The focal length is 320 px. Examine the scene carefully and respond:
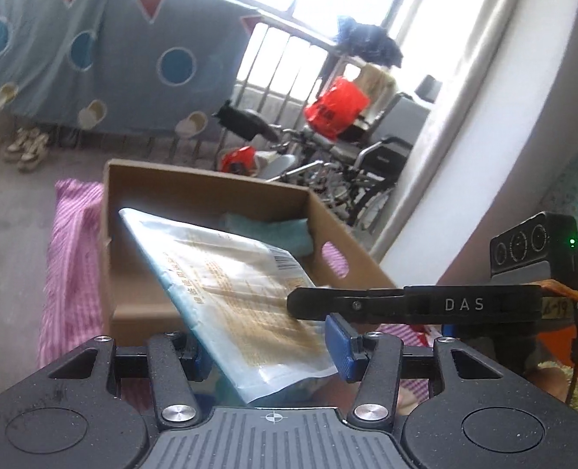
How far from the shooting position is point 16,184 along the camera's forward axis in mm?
1049

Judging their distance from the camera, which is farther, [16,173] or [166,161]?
[166,161]

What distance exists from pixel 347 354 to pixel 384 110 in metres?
1.905

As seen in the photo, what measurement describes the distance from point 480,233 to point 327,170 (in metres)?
0.668

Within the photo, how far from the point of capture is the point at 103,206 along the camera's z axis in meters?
0.313

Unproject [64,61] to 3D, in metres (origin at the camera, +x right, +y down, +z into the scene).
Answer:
(-1.087, -0.867, 1.147)

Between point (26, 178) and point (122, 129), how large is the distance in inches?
23.38

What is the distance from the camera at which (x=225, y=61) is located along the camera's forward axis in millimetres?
1548

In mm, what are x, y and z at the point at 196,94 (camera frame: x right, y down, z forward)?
(-491, -763, 1598)

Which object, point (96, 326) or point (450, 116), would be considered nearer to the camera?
point (96, 326)

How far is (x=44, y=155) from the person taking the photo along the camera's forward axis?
123.9cm

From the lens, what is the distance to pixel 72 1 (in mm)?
989

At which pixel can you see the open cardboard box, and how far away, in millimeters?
[121, 264], 396 millimeters

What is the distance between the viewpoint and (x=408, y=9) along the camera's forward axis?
182.2 cm

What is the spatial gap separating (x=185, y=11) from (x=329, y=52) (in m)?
0.885

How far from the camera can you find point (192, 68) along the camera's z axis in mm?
1499

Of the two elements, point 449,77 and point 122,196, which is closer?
point 122,196

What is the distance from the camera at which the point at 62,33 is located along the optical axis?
1.061 m
